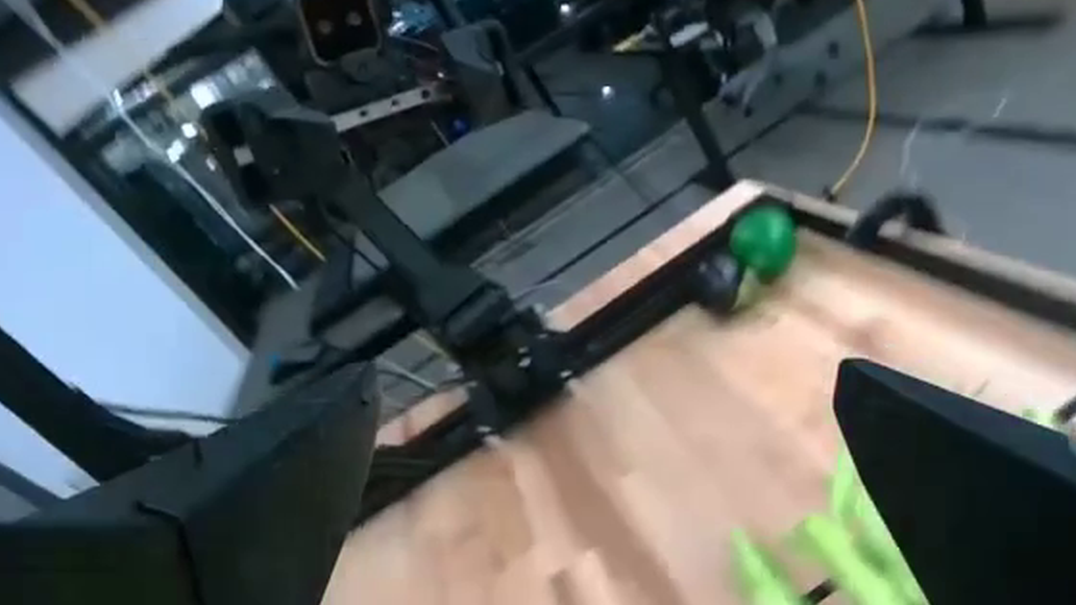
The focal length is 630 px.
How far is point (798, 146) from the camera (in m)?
2.813
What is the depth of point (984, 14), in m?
2.818
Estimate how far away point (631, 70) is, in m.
3.584
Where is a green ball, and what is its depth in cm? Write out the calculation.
Location: (765, 233)
Opposite edges: (747, 214), (785, 272)
Span in pixels = √((785 − 747)² + (272 − 214)²) = 69 px
Physical span ≈ 7.1 cm
Distance = focal length × physical span ÷ span in pixels = 630 × 7.1 ÷ 69 = 64.8 cm
